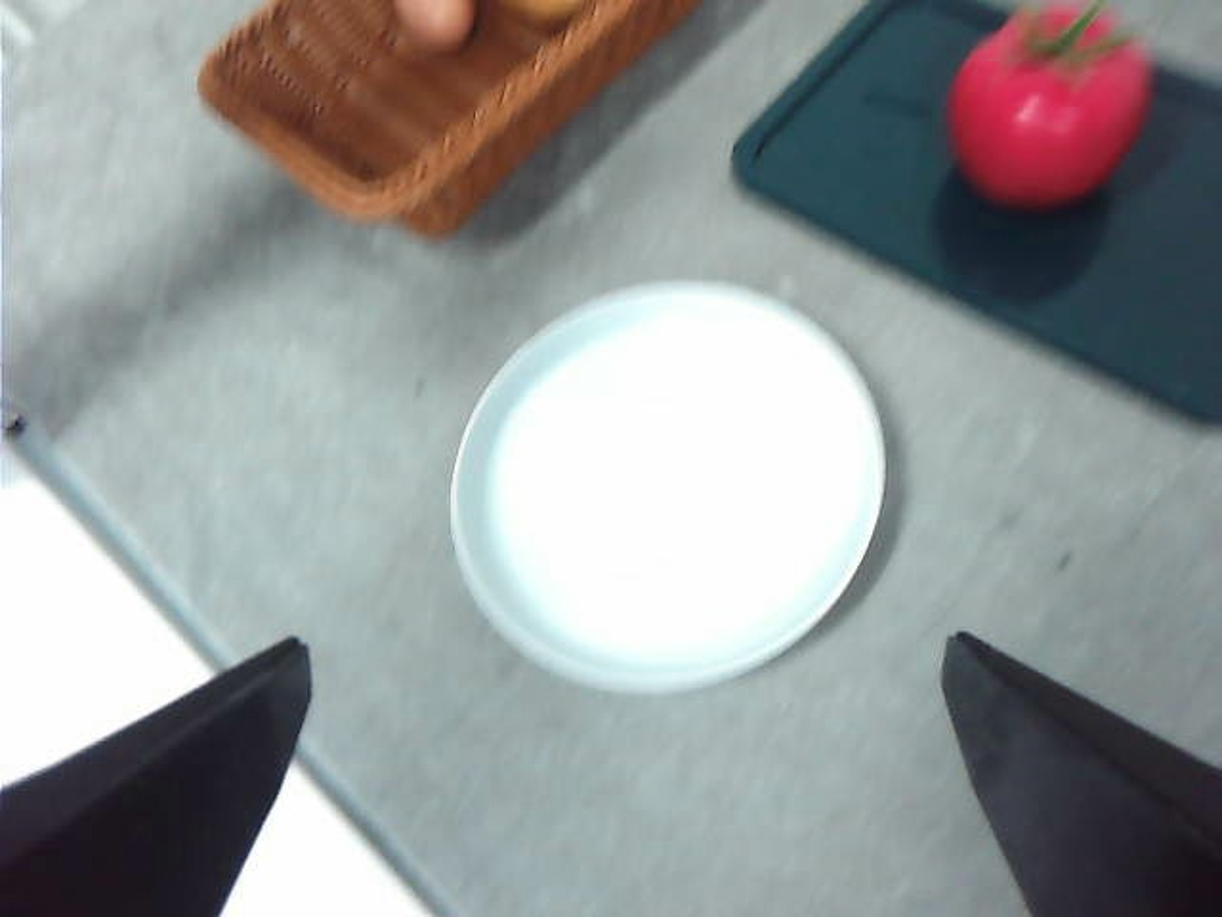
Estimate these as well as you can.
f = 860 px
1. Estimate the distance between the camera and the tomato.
From where the picture was taken, the tomato is about 343 millimetres away.
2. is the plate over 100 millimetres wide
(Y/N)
Y
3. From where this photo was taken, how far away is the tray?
From the viewpoint of this photo, the tray is 368 millimetres away.
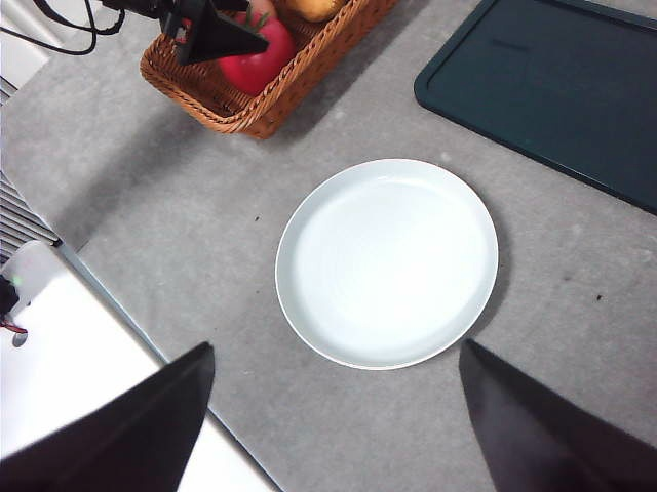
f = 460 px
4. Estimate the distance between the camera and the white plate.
From where the picture was taken, the white plate is about 390 millimetres away.
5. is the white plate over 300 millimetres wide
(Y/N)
N
